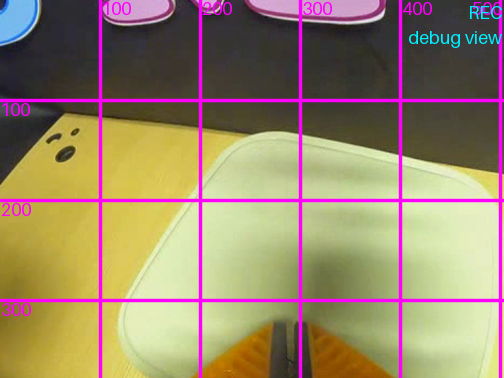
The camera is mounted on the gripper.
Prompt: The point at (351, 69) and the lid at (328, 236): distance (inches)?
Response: Roughly 11.0 inches

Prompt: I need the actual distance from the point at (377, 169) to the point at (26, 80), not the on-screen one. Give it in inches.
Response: Roughly 29.0 inches

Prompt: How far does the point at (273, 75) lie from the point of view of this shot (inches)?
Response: Roughly 17.2 inches

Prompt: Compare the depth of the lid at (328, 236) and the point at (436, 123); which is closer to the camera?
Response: The lid at (328, 236)

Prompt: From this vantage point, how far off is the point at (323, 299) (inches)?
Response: Roughly 6.5 inches

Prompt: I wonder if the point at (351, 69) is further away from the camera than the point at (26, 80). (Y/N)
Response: N

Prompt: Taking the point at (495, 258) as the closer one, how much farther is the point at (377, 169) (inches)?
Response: Roughly 2.0 inches

